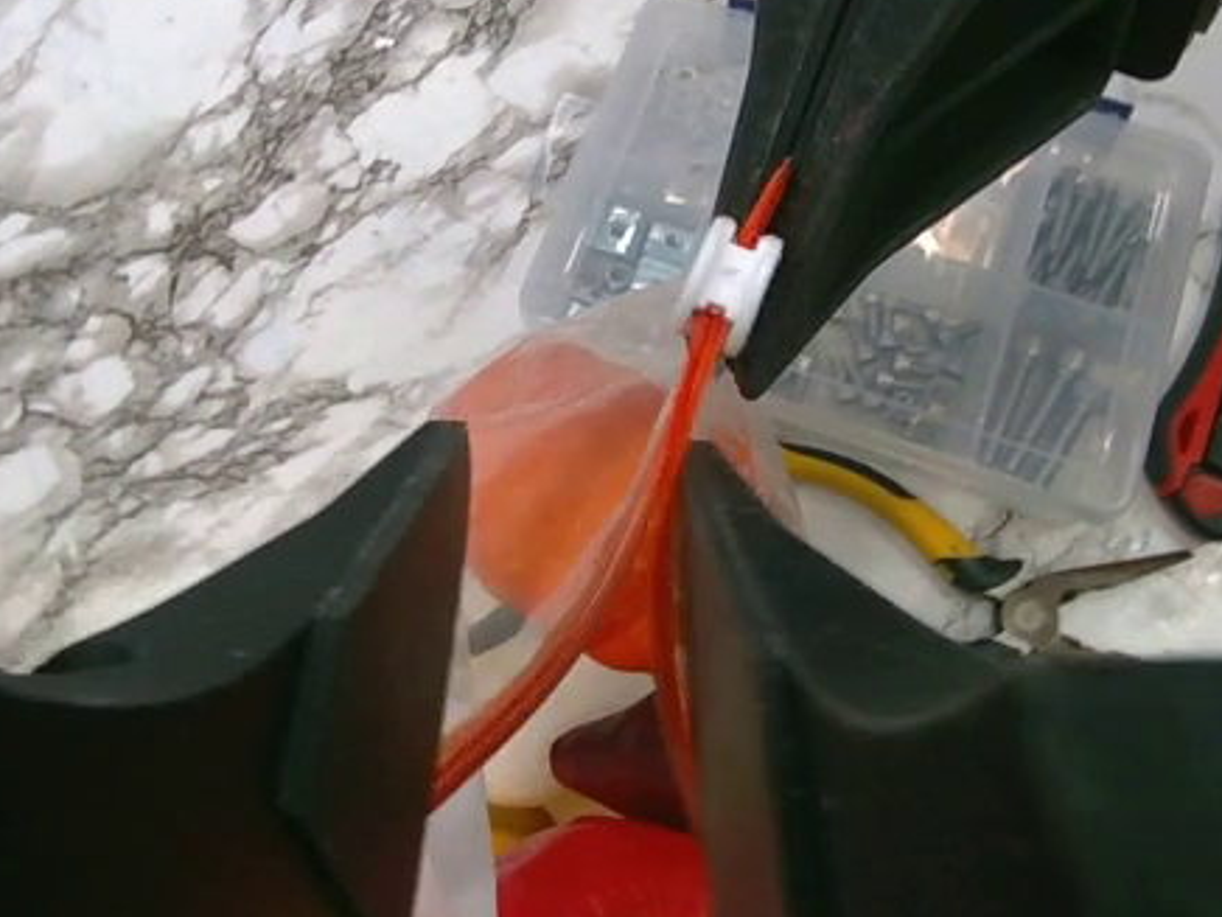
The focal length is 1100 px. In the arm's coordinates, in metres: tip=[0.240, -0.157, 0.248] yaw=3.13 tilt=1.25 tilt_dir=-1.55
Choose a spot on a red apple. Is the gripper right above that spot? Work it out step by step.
Red apple: pixel (606, 893)
Where the gripper would land: (645, 644)
Offset right in the picture: about 0.001 m
Offset up in the picture: about -0.059 m
Picture right, in the arm's axes = (cos(yaw), sin(yaw)) = (cos(3.13), sin(3.13)) = (-1.000, 0.012)
Picture up, in the arm's axes = (-sin(yaw), cos(yaw)) = (-0.012, -1.000)
Move = offset right * picture right + offset up * picture up = 0.001 * (-1.000, 0.012) + (-0.059) * (-0.012, -1.000) = (0.000, 0.059) m
New position = tip + move = (0.240, -0.157) + (0.000, 0.059) = (0.240, -0.098) m
Length of the move = sqrt(0.000^2 + 0.059^2) = 0.059 m
Lined up (within 0.02 m)? 0.059 >= 0.02, so no
